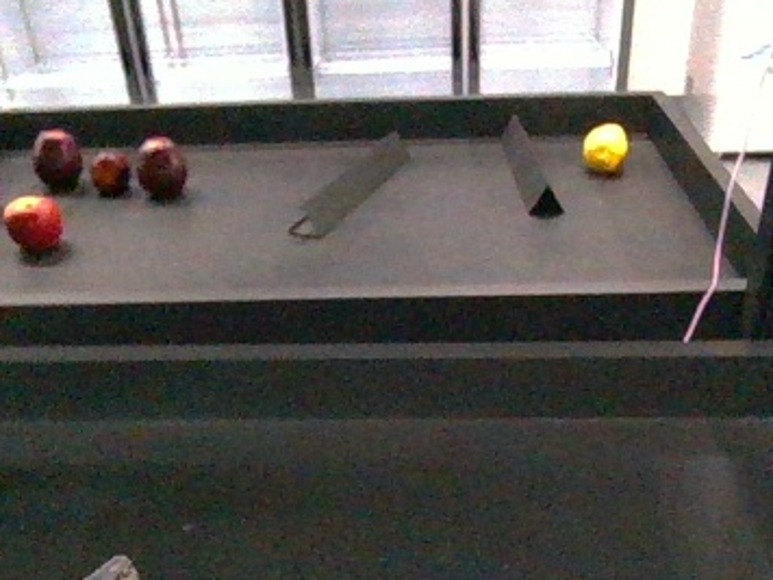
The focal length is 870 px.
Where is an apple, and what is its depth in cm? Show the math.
Location: (35, 216)
Endpoints: (32, 196), (32, 253)
Size in pixels = 253 − 196 = 57 px
True size ≈ 7.6 cm
Depth = focal length × true size ÷ size in pixels = 870 × 7.6 ÷ 57 = 116.0 cm
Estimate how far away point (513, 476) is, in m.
0.766
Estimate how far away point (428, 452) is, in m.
0.794
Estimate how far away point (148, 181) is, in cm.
130.8
